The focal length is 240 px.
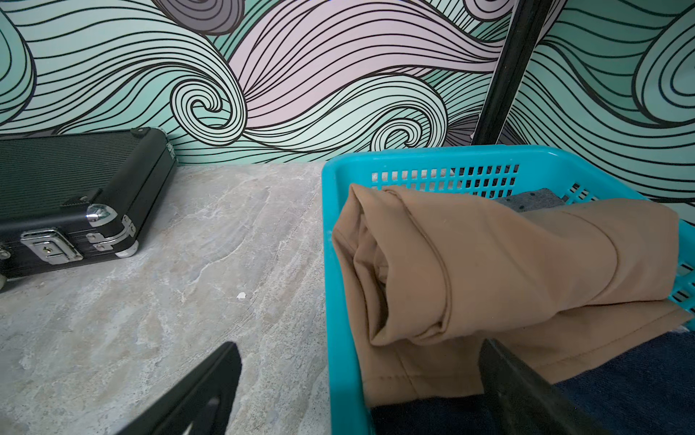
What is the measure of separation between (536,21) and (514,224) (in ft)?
1.26

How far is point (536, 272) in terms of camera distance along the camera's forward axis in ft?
0.42

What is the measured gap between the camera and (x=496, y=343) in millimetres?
90

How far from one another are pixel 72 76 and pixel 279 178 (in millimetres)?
296

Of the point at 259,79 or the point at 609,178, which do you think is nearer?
the point at 609,178

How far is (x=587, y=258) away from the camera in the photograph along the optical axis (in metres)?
0.14

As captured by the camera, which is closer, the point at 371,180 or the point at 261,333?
the point at 261,333

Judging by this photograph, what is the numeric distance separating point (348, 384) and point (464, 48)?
45.1 cm

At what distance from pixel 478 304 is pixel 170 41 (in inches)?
17.69

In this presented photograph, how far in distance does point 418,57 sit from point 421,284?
1.241 feet

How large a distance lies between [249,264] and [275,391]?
0.13 metres

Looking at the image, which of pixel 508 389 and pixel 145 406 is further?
pixel 145 406

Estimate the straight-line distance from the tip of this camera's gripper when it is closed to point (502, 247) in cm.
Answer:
9.5

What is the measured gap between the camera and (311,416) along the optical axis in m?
0.18

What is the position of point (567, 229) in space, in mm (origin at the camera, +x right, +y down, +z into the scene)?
(131, 8, 148)

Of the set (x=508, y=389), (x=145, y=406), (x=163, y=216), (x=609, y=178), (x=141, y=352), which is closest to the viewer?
(x=508, y=389)

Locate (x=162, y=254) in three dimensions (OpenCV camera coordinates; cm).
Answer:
(-21.2, 4.0, 27.3)

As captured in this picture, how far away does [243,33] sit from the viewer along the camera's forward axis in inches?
13.09

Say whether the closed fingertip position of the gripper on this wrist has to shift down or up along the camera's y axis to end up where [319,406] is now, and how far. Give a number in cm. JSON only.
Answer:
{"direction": "down", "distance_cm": 8.1}

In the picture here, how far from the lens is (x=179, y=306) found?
0.757 ft

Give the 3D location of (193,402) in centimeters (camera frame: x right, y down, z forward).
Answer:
(-4.9, 5.4, 7.6)

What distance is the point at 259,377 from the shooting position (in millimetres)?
192

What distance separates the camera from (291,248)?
29.3cm

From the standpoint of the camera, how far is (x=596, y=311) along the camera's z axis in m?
0.16

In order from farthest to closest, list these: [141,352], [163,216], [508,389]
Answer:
[163,216]
[141,352]
[508,389]

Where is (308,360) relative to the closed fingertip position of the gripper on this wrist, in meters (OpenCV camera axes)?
(-0.036, 0.062, 0.108)

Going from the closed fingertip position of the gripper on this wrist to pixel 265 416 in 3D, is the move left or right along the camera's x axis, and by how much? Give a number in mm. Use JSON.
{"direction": "left", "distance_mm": 63}
